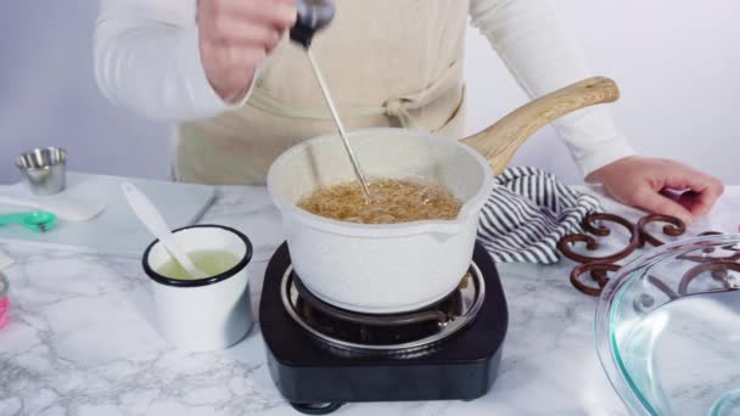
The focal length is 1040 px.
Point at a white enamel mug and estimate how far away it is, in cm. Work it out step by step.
Location: (202, 297)
Edge pixels: (202, 350), (203, 225)
Span in pixels = sqrt((203 - 202)^2 + (350 - 225)^2) = 125 px
Physical span ≈ 10.1 cm
Depth = focal length * physical span / span in pixels = 1040 * 10.1 / 125 = 84.0 cm
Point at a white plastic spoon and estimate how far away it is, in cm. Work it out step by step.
Location: (158, 228)
Edge pixels: (123, 183), (198, 277)
Span in pixels = sqrt((198 - 123)^2 + (277 - 183)^2) = 120 px
Physical span ≈ 10.0 cm
Depth = focal length * physical span / span in pixels = 1040 * 10.0 / 120 = 86.7 cm
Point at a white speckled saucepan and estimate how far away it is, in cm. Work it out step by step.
Location: (416, 243)
Edge pixels: (295, 268), (614, 83)
Span in pixels = sqrt((614 - 295)^2 + (268 - 83)^2) = 369 px
Physical span ≈ 27.7 cm
Depth = focal length * physical span / span in pixels = 1040 * 27.7 / 369 = 78.1 cm
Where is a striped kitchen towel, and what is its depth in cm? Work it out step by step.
Location: (531, 215)
Edge pixels: (478, 239), (588, 195)
Span in pixels = sqrt((588 - 478)^2 + (239 - 195)^2) = 118 px
Physical span ≈ 11.4 cm
Depth = focal length * physical span / span in pixels = 1040 * 11.4 / 118 = 100.5 cm
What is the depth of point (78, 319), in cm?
89.5
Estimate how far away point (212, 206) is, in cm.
107.9
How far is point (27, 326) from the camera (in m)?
0.887
